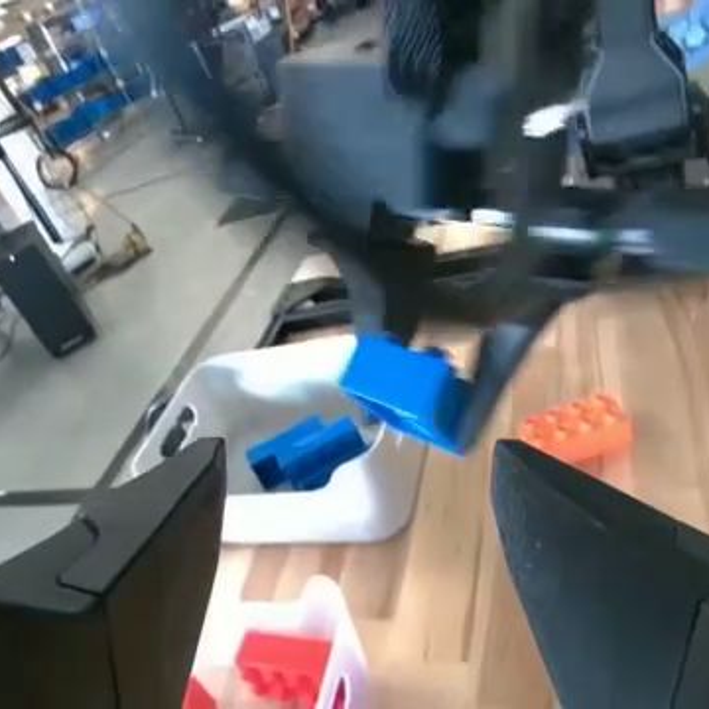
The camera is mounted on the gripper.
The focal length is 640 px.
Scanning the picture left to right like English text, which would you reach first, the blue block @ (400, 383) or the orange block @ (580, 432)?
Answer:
The blue block
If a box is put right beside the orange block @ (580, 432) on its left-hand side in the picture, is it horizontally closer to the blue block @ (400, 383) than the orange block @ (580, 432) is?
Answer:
Yes
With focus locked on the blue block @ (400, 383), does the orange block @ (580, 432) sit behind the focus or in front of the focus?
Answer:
Behind the focus
